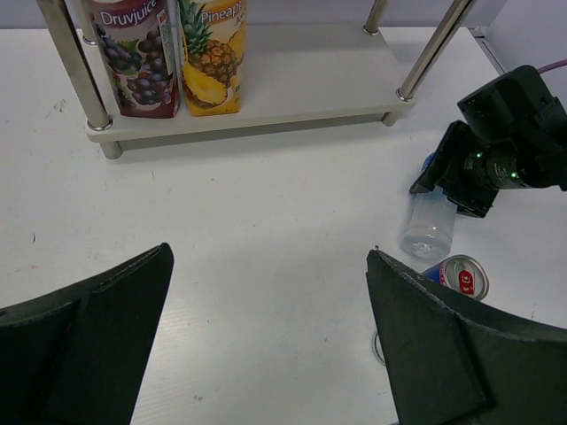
gripper advance needed to reach the pineapple carton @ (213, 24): 29 centimetres
the bottle @ (428, 235) depth (from camera): 46 centimetres
the bottle @ (428, 235) left/right of gripper: right
gripper lateral delta to the pineapple carton: 7 centimetres to the left
